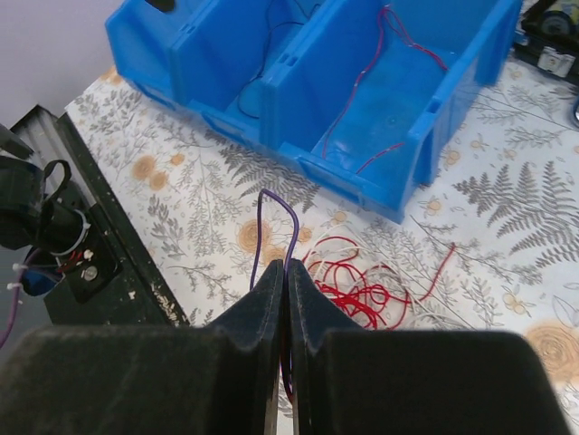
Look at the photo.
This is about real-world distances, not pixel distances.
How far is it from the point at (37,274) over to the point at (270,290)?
51.5 centimeters

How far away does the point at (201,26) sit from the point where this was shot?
40.4 centimeters

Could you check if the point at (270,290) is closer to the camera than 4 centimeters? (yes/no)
no

